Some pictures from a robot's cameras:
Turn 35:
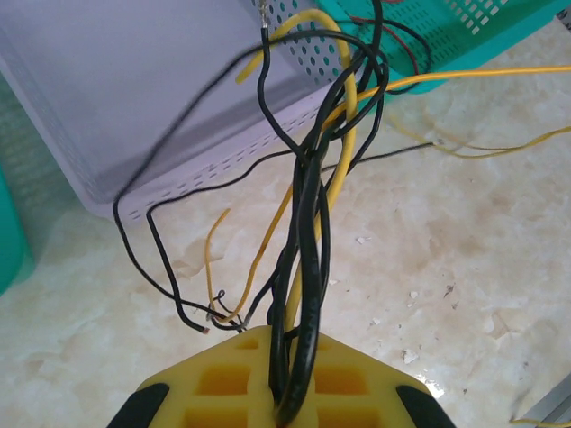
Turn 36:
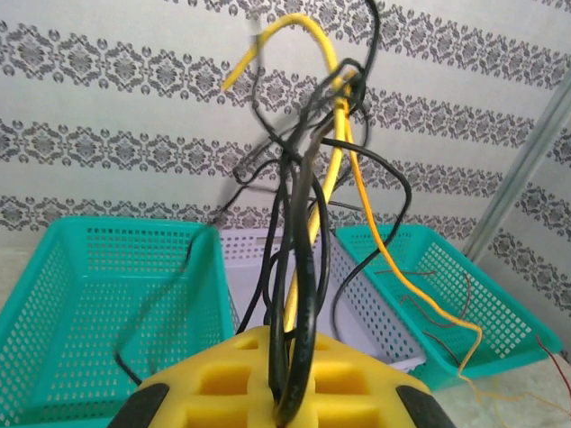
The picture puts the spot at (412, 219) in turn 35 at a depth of 368 millimetres.
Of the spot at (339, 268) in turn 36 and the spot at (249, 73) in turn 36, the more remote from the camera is the spot at (339, 268) in turn 36.
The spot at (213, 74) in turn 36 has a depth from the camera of 567 millimetres.
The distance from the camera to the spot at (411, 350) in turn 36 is 531 millimetres.
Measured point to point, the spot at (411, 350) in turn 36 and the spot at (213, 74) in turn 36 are 528 millimetres apart.
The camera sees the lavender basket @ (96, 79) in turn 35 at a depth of 349 millimetres.
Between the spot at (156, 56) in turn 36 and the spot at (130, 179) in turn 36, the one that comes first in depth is the spot at (156, 56) in turn 36.
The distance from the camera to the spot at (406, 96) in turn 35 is 413 millimetres.
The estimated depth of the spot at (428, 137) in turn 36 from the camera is 753 millimetres.
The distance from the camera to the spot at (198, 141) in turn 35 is 349 millimetres.
